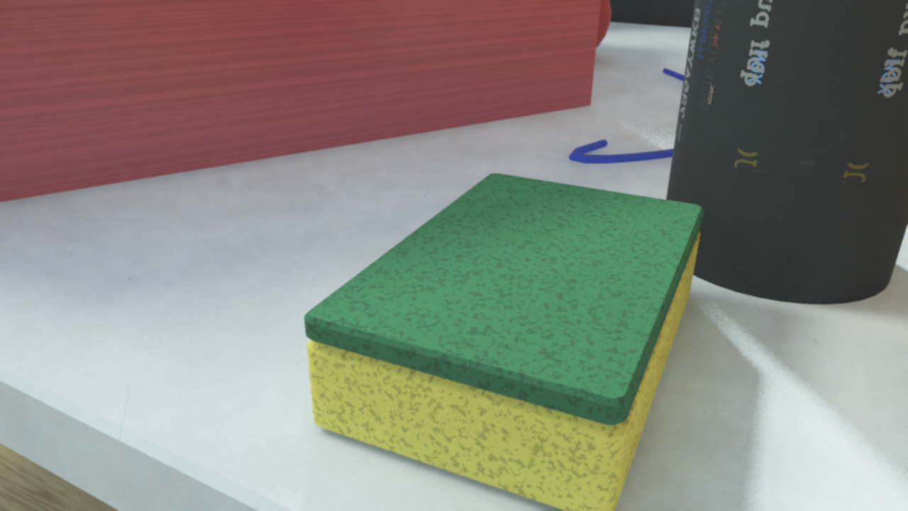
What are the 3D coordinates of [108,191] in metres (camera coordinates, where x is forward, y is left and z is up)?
(0.300, 0.148, 0.027)

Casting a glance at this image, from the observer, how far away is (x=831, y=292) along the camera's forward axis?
0.21 m

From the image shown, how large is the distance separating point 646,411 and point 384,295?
6.5 centimetres

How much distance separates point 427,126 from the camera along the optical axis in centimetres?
38.6

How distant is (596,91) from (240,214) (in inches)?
11.70

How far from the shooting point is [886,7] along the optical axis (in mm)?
180

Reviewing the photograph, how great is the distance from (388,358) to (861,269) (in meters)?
0.16

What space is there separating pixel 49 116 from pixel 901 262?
328mm

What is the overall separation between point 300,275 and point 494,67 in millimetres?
214

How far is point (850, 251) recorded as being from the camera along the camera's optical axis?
210 mm

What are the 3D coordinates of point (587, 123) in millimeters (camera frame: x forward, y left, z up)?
(411, -78, 77)

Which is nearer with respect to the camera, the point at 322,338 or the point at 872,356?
the point at 322,338

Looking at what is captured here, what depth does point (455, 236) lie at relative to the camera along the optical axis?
0.19 m

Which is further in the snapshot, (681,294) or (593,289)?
(681,294)

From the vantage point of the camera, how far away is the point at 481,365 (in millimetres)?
133

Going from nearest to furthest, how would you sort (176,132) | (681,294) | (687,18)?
(681,294), (176,132), (687,18)

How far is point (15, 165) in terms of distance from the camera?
284mm

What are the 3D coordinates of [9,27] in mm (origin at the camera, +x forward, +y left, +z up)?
(266, 169, 87)

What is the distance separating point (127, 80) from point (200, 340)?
0.508ft

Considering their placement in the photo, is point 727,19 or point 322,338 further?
point 727,19

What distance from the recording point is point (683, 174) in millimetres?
232

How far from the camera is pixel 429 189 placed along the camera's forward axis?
1.008ft

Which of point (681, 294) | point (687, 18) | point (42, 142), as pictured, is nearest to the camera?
point (681, 294)
